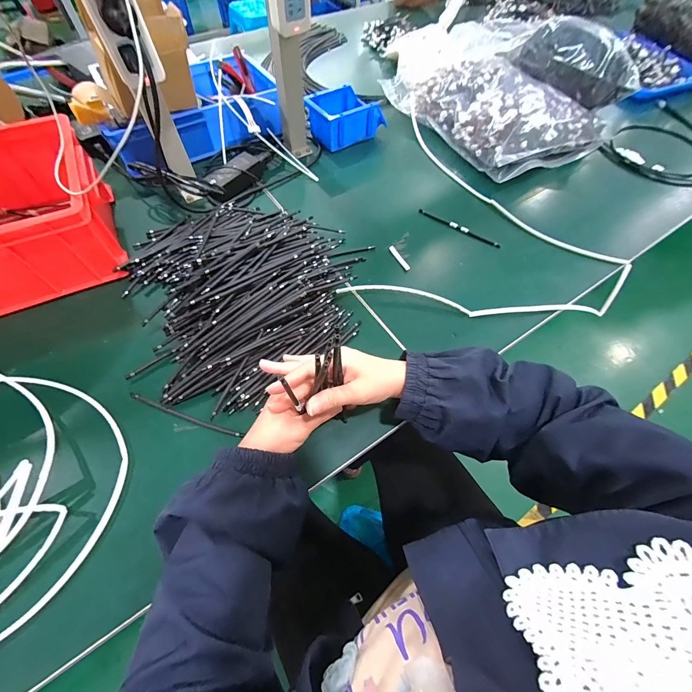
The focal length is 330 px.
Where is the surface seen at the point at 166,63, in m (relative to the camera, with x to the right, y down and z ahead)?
(-0.301, -0.474, 0.547)

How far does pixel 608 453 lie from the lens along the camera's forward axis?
273mm

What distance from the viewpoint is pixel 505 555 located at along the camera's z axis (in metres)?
0.238

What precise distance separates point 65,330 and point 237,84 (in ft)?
1.782

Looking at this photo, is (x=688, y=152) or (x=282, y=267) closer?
(x=282, y=267)

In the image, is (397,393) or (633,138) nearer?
(397,393)

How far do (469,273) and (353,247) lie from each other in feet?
0.662

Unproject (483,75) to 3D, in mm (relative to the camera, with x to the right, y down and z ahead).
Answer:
(289, -569, 686)

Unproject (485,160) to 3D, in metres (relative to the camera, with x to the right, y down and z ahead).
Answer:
(0.281, -0.375, 0.658)

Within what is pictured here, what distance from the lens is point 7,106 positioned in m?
0.576

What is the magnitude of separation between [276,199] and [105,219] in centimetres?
29.4

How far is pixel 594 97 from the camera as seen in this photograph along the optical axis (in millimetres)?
690

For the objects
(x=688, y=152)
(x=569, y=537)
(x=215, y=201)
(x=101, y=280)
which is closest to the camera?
(x=569, y=537)

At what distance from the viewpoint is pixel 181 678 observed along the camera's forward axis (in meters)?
0.238

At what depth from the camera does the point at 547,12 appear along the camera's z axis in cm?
94.2

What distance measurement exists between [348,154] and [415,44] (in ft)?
1.530

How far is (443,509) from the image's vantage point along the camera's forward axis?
525 millimetres

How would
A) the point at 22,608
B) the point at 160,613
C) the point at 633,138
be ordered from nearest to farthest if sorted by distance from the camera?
the point at 160,613 < the point at 22,608 < the point at 633,138

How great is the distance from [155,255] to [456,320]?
477 millimetres

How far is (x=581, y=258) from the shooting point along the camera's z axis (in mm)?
563

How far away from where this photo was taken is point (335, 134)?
668mm

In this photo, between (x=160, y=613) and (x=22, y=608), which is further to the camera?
(x=22, y=608)

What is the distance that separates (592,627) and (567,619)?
12 millimetres
